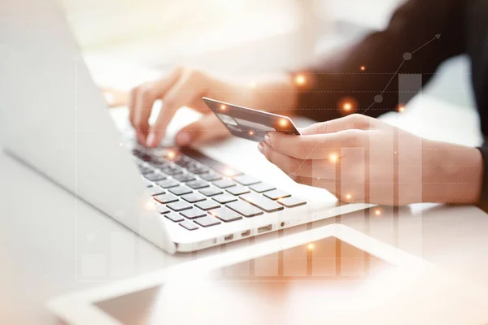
What's the distance to the laptop keyboard from the camera position? Round it.
Answer: approximately 70 cm
Along whichever side is longest, how long is the credit card? Round it.
Answer: approximately 8 cm
